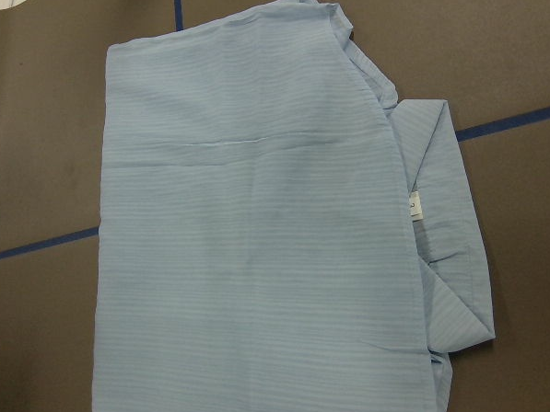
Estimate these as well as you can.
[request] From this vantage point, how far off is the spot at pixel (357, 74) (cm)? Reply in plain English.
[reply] About 41.6cm from the camera.
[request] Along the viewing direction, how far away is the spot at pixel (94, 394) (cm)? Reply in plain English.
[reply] 44.6cm or so.
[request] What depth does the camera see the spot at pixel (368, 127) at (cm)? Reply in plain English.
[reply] 39.8cm from the camera.
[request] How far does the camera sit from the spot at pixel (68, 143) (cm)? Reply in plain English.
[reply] Maybe 55.4cm.
